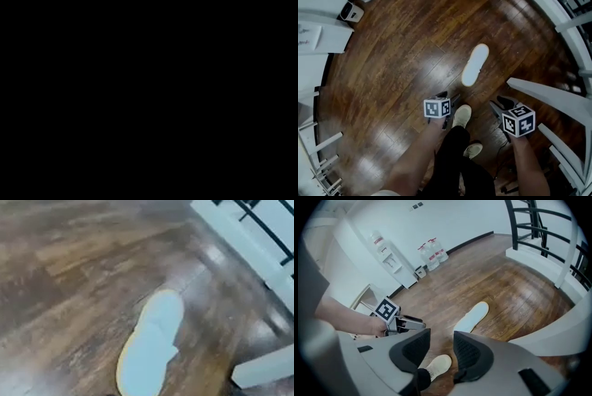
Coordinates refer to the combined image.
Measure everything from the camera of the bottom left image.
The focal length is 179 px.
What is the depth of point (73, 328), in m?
0.356
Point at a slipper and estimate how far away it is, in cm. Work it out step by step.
Pixel: (146, 348)
Edges: (130, 337), (174, 356)
Apparent size = sqrt((174 - 130)^2 + (356 - 337)^2) = 48 px
Actual size: about 12.0 cm
Distance = focal length * actual size / apparent size = 179 * 12.0 / 48 = 44.8 cm
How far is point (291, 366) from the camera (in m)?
0.383
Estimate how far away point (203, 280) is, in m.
0.703
